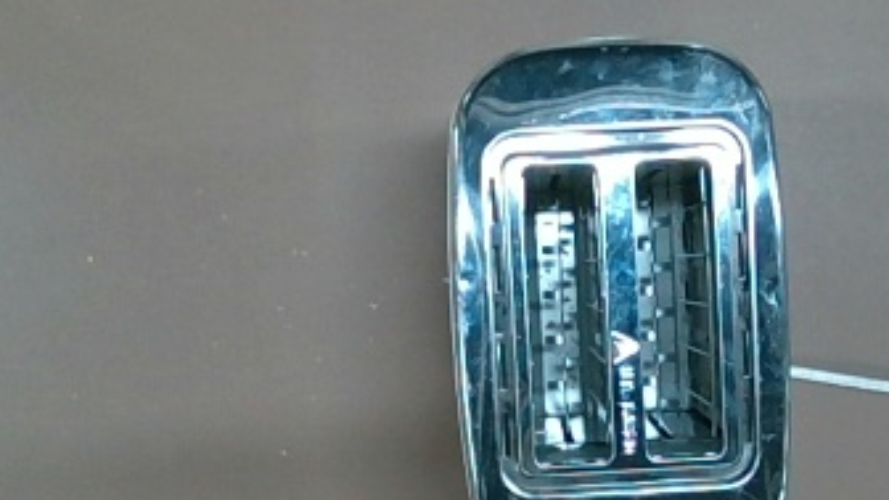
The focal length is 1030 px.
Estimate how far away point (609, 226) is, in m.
0.47
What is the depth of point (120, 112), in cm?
64.1
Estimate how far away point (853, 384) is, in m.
0.66
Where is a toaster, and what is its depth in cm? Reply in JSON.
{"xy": [620, 313], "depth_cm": 47.2}
